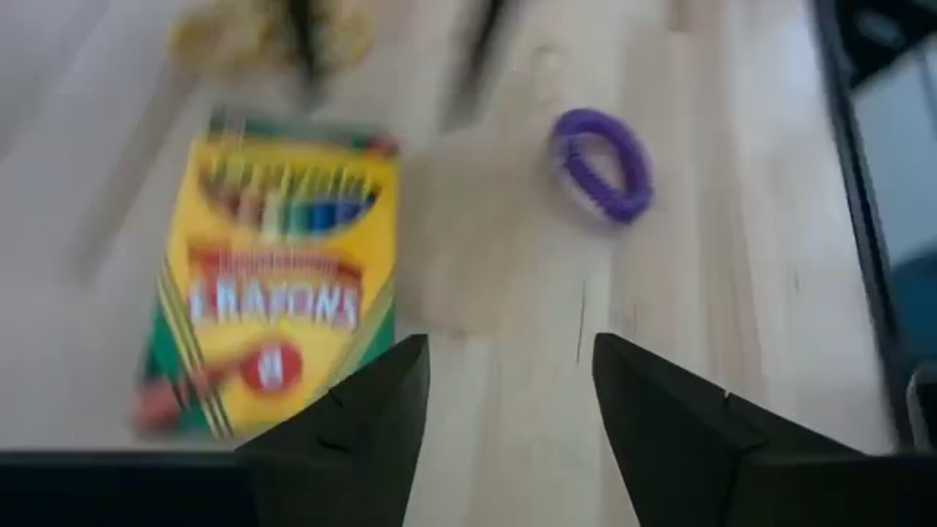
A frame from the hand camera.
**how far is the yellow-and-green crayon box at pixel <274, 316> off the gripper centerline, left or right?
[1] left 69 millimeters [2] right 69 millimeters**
[1] left 69 millimeters

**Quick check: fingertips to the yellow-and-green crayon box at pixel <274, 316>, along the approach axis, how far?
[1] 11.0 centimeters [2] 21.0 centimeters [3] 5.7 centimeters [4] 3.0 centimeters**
[4] 3.0 centimeters

